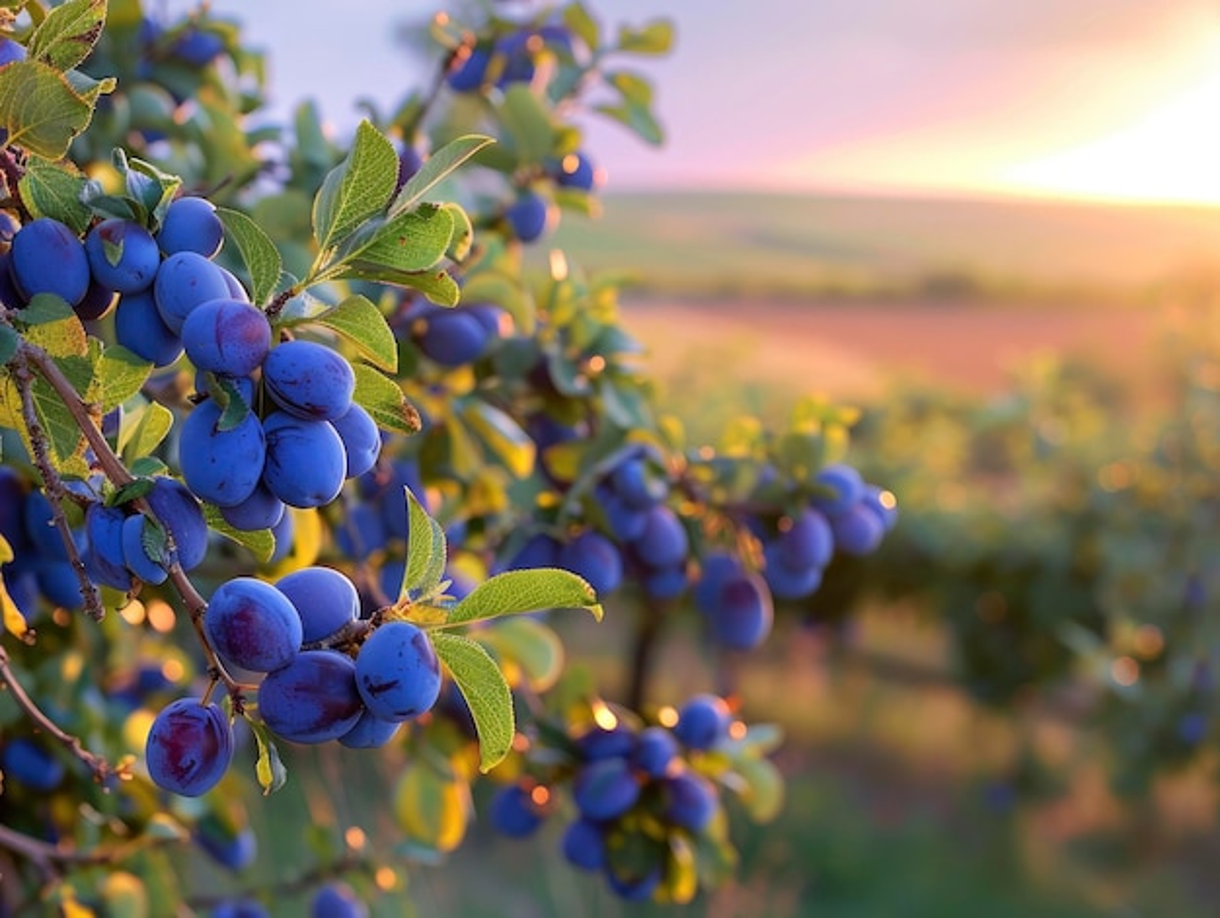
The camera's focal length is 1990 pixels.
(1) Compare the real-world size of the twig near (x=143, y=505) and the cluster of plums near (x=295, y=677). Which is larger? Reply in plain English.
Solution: The twig is the bigger object.
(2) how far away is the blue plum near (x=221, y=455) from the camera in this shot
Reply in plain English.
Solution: Close to 762 mm.
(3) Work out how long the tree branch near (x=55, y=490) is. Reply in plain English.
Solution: I make the tree branch near (x=55, y=490) about 104 mm.
